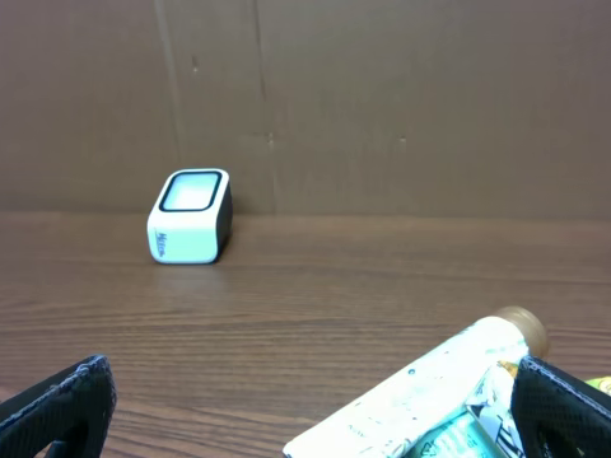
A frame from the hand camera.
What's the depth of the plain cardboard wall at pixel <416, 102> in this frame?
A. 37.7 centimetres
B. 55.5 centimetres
B

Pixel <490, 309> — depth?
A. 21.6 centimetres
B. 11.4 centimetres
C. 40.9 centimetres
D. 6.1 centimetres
C

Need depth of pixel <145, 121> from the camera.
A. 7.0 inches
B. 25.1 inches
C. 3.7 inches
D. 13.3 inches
B

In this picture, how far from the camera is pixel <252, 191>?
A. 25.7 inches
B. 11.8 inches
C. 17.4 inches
A

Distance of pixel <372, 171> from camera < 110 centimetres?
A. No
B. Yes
B

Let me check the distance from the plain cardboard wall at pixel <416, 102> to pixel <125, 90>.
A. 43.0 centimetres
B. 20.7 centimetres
A

